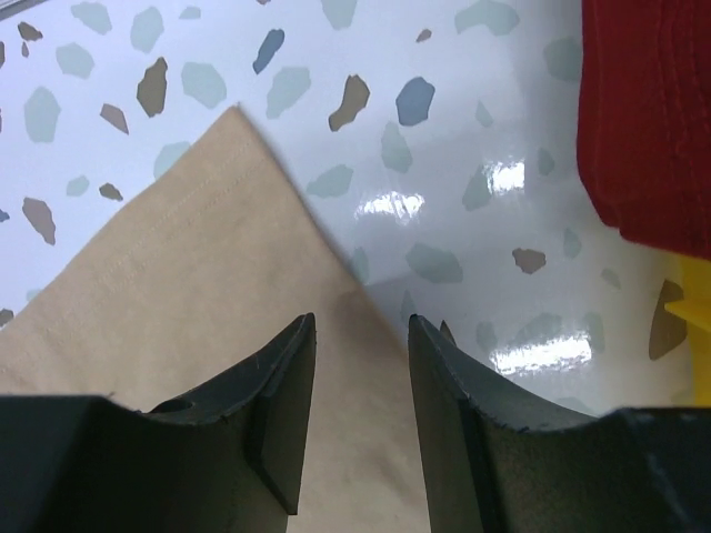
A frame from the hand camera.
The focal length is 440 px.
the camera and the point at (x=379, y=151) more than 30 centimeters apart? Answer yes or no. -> No.
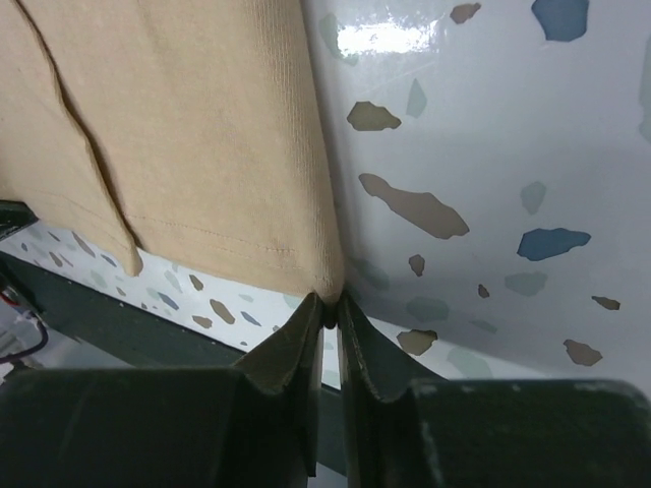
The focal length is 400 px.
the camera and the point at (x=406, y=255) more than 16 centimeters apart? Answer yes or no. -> No.
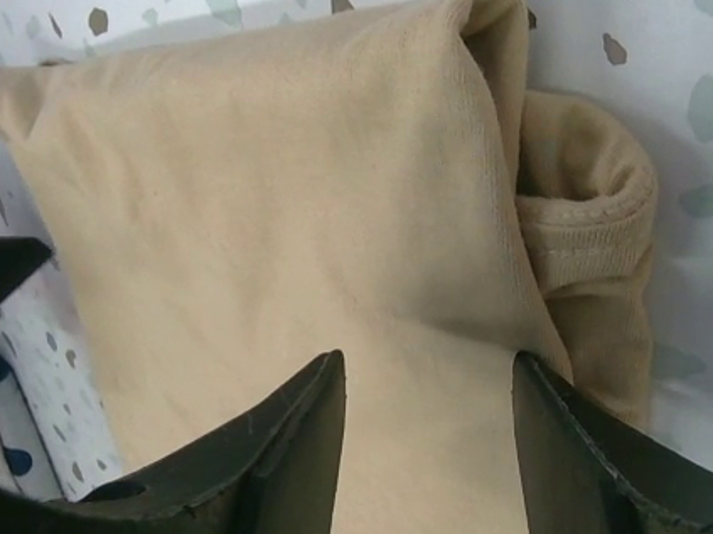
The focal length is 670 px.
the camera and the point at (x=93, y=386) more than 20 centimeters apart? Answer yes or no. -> Yes.
